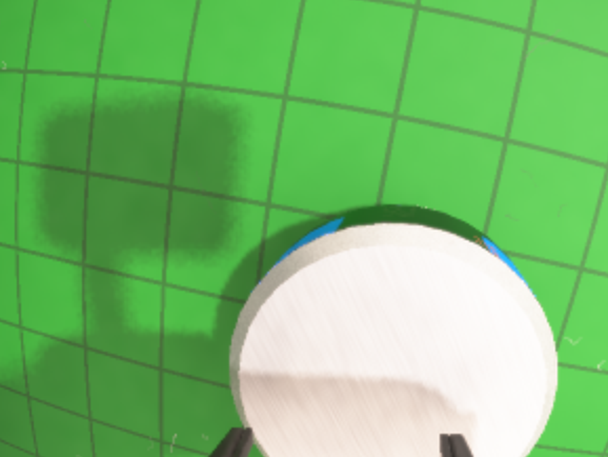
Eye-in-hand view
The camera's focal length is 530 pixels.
Seen from the camera, the can at (392,359) lies at a depth of 12.1 cm.
The distance of the can at (392,359) from the spot at (64,418) is about 14.5 cm.
The camera is separated from the spot at (280,226) by 15.7 cm.
A string stretched from the spot at (512,135) to the spot at (236,152) would measure 7.9 cm.
The camera sees the spot at (236,152) at a depth of 15.5 cm.
From the look of it, the spot at (598,161) is 13.4 cm from the camera.
